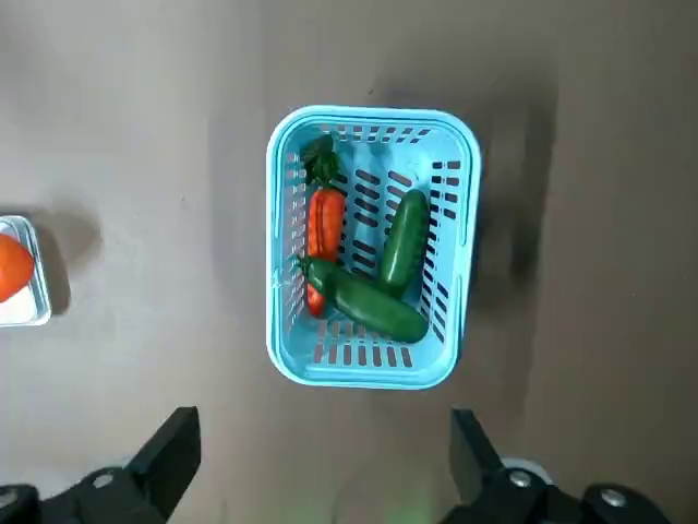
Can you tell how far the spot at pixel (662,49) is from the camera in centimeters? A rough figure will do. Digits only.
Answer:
51
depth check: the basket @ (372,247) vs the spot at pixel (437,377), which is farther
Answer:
basket @ (372,247)
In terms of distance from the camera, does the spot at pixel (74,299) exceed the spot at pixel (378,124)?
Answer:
Yes.
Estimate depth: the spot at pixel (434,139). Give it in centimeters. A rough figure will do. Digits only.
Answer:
44
